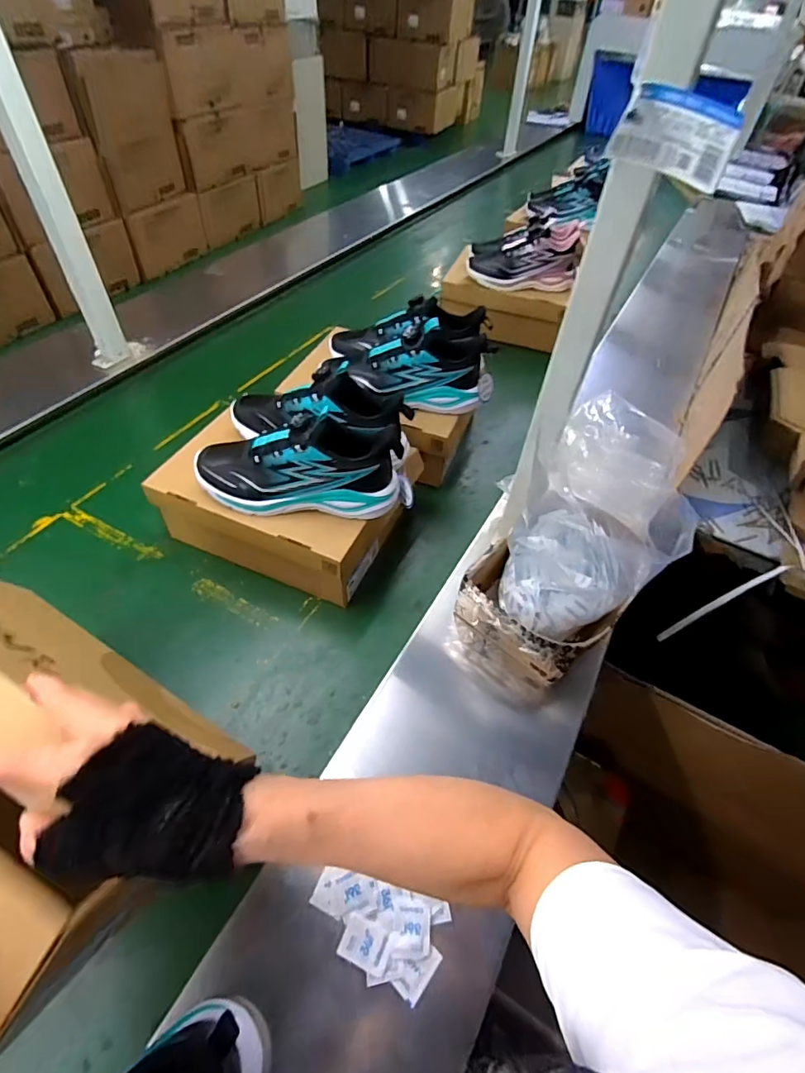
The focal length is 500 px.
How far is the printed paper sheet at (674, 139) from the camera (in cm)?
39.2
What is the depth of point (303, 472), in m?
0.60
